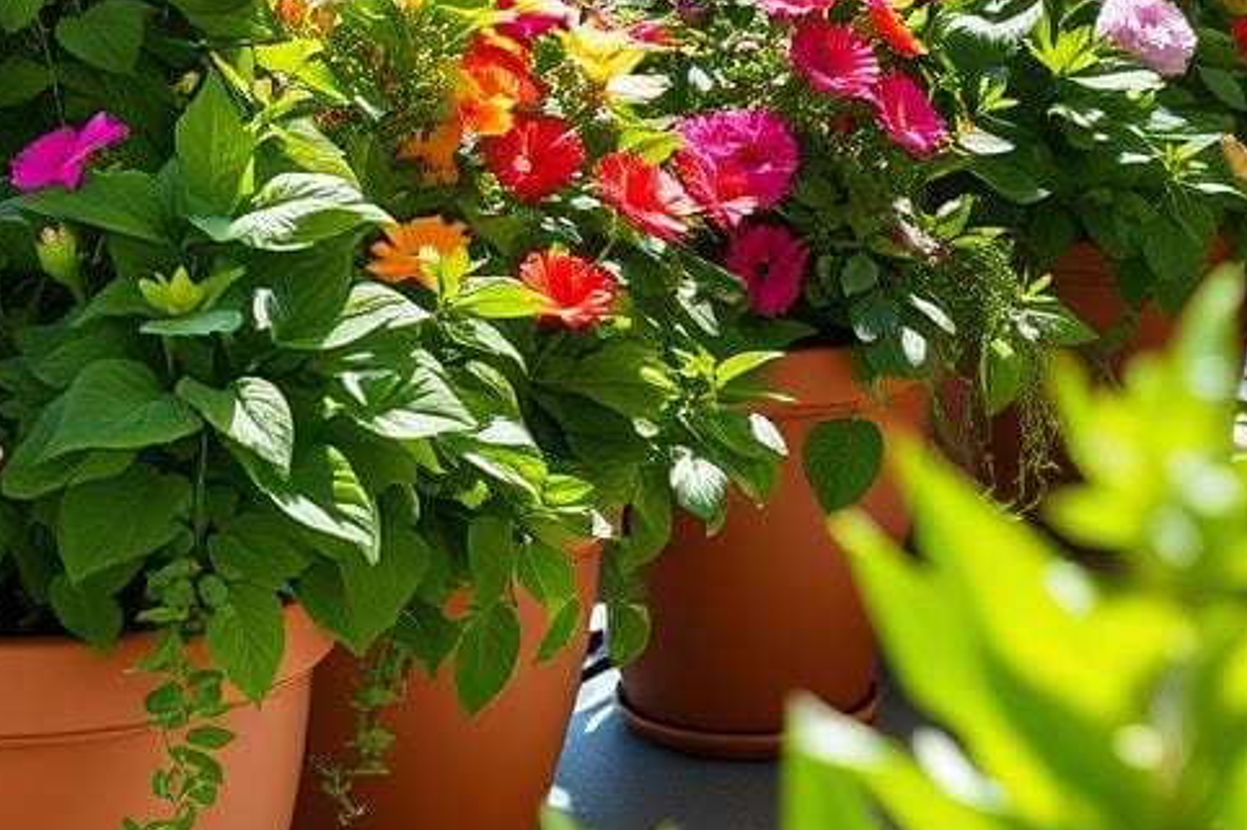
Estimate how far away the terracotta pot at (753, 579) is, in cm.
277.1
